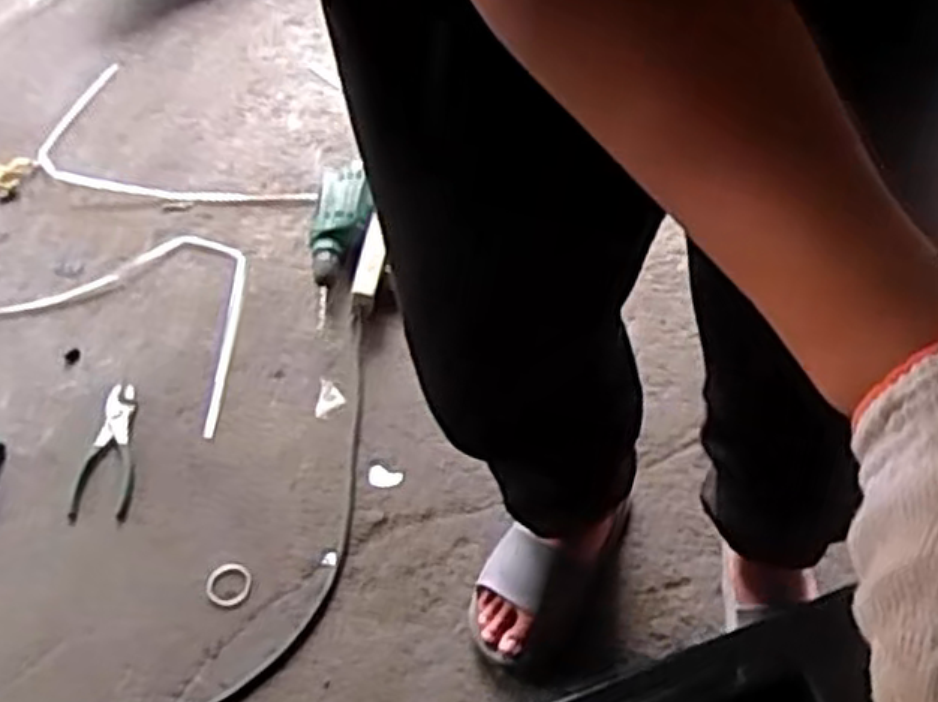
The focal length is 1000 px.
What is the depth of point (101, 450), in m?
1.275
